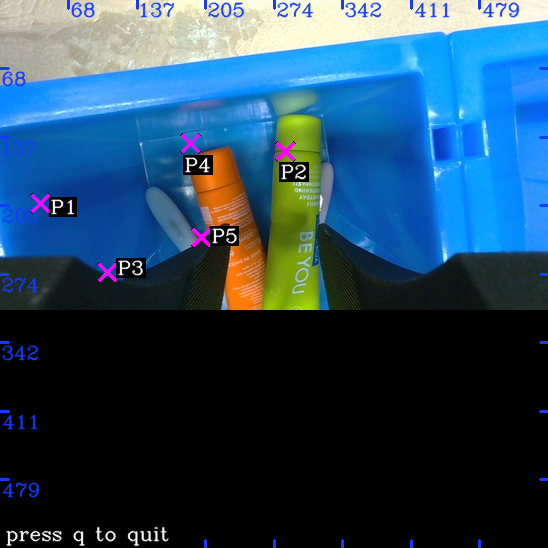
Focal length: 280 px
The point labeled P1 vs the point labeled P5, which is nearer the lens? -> the point labeled P1
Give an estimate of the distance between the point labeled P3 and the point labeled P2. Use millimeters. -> 108 millimetres
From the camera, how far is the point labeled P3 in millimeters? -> 124 millimetres
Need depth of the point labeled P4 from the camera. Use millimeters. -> 187 millimetres
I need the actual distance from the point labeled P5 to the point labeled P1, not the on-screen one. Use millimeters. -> 111 millimetres
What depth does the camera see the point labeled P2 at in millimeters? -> 170 millimetres
